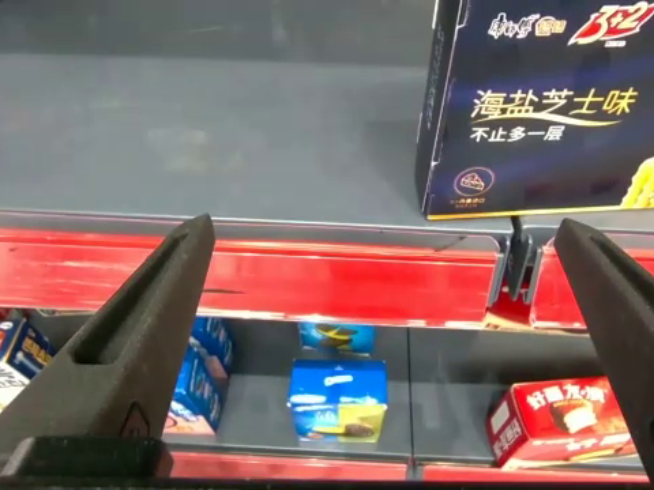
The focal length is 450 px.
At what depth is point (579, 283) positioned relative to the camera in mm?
106

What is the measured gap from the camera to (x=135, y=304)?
9.2 cm

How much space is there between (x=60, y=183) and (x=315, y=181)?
12.6 cm

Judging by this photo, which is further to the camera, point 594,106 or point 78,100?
point 78,100

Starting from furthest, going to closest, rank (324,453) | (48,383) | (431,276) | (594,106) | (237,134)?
(324,453)
(237,134)
(431,276)
(594,106)
(48,383)

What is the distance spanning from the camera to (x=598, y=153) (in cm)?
17.3

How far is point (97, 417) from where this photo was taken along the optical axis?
68 mm

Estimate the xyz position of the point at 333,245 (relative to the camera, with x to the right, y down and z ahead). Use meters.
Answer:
(0.003, 0.000, 0.200)

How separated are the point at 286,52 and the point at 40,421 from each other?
271mm

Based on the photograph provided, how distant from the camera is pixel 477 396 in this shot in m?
0.54

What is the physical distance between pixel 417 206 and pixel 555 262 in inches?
2.62

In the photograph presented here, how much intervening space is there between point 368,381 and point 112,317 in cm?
38.0

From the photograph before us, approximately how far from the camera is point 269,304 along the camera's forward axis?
0.703 feet

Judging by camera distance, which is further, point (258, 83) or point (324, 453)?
point (324, 453)

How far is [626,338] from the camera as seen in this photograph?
0.287 ft

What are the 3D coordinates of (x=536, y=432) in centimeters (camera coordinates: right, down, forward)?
(20.4, 18.3, 41.7)

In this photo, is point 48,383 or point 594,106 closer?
point 48,383

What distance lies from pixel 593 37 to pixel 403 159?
10.4 cm

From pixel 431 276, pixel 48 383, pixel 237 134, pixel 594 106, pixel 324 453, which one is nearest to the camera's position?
pixel 48 383

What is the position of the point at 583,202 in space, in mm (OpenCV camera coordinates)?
(118, -20, 195)

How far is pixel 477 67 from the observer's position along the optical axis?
5.75 inches

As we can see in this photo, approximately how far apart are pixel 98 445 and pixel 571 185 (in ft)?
0.63

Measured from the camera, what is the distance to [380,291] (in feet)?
0.68
